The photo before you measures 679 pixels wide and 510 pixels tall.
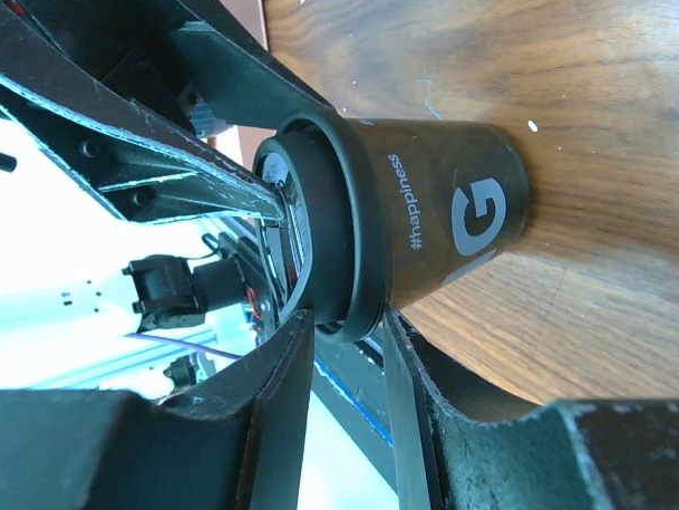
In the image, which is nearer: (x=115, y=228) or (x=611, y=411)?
(x=611, y=411)

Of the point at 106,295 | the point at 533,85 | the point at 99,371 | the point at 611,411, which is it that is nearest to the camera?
the point at 611,411

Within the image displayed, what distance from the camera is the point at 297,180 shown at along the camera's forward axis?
0.468 ft

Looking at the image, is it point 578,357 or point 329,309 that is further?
point 578,357

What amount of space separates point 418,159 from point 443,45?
95mm

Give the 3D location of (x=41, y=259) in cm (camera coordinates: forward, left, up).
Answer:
(75.8, 51.1, -0.8)

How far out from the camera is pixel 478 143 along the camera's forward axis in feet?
0.584

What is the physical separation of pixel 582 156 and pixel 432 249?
7.4 centimetres

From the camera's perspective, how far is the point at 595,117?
16.0 centimetres

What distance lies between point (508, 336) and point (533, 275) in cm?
4.0

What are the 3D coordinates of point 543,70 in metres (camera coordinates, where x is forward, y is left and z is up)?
(0.174, -0.082, 0.074)

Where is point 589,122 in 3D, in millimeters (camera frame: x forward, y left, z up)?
(163, -95, 50)

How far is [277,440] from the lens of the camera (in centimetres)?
8.0

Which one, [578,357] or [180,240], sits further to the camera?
[180,240]

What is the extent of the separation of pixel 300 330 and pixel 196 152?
8.2cm

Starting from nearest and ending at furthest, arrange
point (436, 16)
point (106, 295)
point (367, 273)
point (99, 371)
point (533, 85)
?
1. point (367, 273)
2. point (533, 85)
3. point (436, 16)
4. point (106, 295)
5. point (99, 371)

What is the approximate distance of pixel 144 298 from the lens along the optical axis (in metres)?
0.493

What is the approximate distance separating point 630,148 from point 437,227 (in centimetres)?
7.4

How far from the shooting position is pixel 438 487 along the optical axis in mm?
63

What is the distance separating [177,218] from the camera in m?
0.191

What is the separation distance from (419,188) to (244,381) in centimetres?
9.5

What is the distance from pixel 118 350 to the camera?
0.798 metres

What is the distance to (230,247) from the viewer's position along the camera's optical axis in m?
0.609
